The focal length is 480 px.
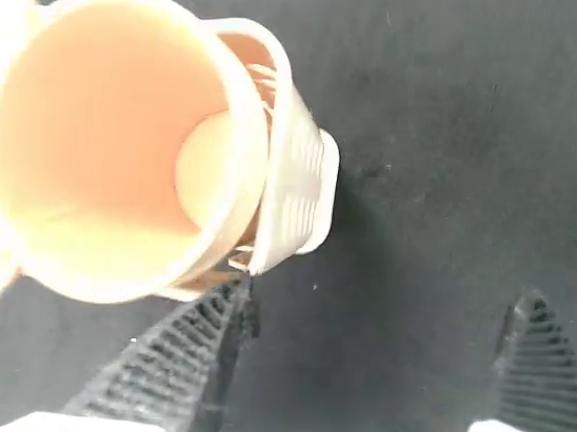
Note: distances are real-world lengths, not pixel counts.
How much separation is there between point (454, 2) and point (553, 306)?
17.3 centimetres

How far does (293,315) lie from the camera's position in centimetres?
29.0

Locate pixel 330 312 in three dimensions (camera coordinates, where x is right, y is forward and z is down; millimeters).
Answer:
(25, 285, 58)

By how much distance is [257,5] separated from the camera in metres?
0.29

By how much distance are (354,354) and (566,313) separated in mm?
116

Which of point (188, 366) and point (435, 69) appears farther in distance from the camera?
point (435, 69)

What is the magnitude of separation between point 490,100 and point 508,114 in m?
0.01

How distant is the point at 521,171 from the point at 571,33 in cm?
7.6

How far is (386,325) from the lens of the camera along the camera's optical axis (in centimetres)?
27.7

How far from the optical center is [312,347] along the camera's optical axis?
0.945 ft

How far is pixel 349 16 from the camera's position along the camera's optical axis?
0.905ft

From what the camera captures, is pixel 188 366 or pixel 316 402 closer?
pixel 188 366

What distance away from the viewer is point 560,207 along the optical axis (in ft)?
0.83

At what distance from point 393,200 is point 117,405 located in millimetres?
214

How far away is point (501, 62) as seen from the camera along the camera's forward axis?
0.846 ft

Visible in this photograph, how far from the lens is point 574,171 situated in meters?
0.25

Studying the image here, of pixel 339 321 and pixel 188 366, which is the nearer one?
pixel 188 366

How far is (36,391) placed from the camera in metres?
0.33

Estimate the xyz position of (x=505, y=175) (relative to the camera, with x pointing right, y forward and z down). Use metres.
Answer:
(0.118, 0.260, -0.022)

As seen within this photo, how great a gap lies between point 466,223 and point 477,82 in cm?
7.7

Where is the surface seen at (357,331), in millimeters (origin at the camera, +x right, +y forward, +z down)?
(40, 281, 68)
